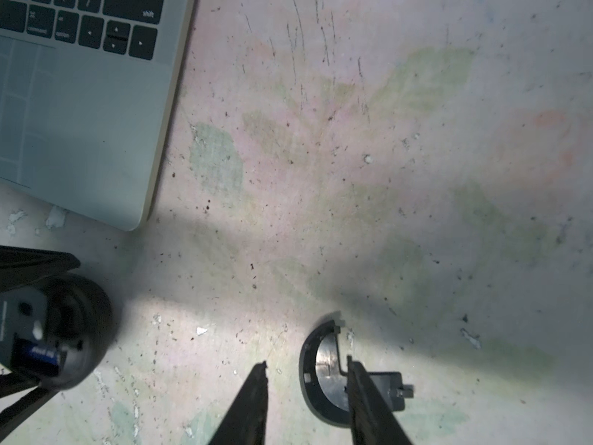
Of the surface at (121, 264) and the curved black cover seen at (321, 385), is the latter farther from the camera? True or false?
false
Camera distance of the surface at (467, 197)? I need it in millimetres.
122 mm
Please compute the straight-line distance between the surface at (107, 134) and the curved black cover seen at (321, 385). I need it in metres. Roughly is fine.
0.19 m
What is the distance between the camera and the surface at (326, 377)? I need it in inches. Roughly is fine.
5 in
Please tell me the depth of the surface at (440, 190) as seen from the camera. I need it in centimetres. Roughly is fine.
12 cm
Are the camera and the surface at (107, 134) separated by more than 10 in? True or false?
false
